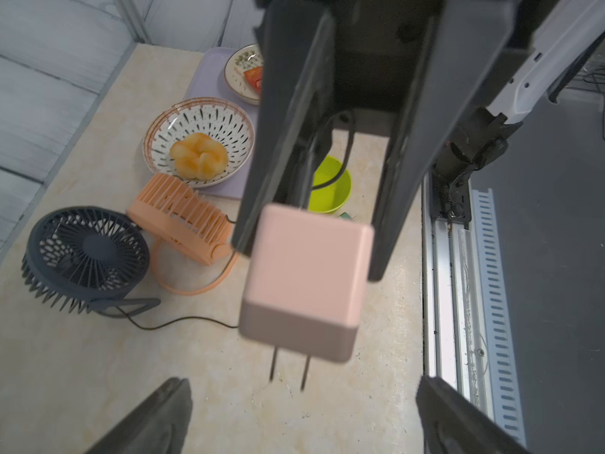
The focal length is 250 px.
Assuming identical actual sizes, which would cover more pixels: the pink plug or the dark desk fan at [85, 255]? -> the pink plug
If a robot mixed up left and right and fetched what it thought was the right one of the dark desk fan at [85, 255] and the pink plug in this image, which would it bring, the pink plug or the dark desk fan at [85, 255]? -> the dark desk fan
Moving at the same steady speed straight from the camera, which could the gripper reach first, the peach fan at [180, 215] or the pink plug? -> the pink plug
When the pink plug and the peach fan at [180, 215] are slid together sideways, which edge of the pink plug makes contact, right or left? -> left
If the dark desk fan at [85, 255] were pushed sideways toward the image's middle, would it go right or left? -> right
